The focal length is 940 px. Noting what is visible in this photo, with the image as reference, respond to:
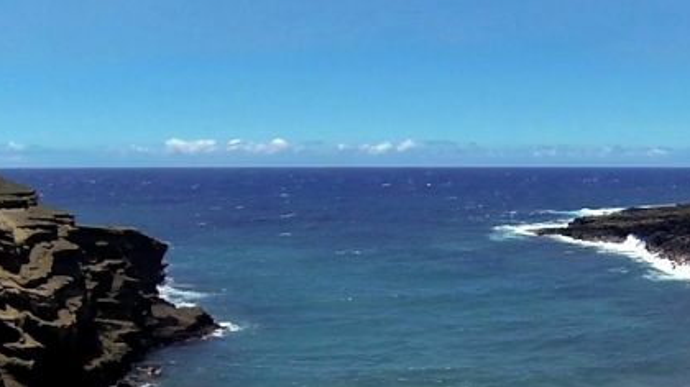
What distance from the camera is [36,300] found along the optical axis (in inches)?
1420

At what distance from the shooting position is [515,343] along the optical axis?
45.6 m

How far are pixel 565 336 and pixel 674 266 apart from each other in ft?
103

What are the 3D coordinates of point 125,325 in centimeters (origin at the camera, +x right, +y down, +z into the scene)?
(-1036, 631, 4574)

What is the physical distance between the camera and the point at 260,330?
5046 cm

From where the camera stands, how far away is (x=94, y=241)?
161 ft

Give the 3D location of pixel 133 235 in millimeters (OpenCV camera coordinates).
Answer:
(-11554, 2316, 52896)

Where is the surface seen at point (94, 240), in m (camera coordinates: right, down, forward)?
(-12.74, 2.40, 49.25)

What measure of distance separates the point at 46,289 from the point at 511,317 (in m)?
25.8

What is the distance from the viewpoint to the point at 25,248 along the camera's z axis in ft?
128

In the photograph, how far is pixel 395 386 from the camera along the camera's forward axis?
3828 centimetres

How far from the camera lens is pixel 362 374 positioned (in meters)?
40.3

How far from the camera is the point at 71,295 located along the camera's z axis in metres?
39.1

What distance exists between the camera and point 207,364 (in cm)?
4285
